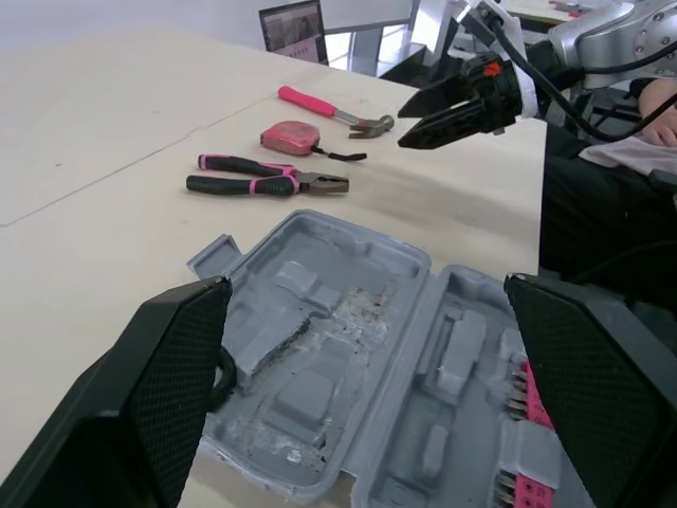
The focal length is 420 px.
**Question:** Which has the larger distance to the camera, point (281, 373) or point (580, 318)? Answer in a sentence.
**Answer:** Point (281, 373) is the farther one.

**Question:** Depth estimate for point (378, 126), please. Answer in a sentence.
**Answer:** I'd estimate 53.3 cm.

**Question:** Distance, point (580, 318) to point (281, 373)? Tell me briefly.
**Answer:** About 18.9 cm.

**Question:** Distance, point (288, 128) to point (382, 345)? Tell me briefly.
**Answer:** Estimated: 31.5 cm.

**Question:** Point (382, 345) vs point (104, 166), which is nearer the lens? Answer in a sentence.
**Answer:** Point (382, 345) sits closer.

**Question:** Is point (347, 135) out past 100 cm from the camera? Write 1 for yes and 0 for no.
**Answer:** 0

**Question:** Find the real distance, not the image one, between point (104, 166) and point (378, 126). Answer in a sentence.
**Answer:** They're about 31.9 cm apart.

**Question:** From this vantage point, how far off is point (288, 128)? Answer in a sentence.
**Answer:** I'd say 48.4 cm.

